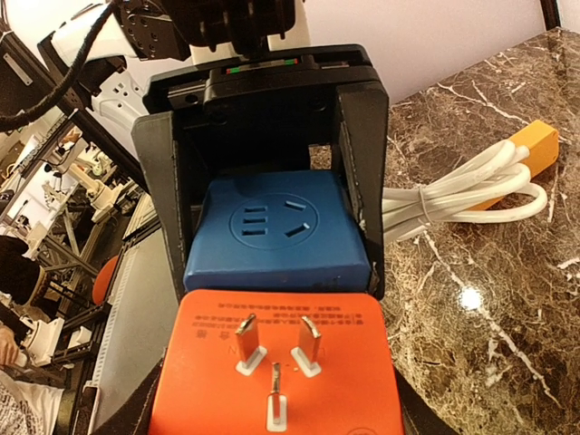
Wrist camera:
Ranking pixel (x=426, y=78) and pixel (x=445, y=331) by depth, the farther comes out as pixel (x=426, y=78).
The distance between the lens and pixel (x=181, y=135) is 118 millimetres.
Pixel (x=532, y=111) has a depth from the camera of 331 millimetres.
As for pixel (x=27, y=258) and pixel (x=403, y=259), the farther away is pixel (x=27, y=258).
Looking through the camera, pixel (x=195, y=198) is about 125 millimetres away.
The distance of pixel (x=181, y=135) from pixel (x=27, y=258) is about 2912 millimetres.
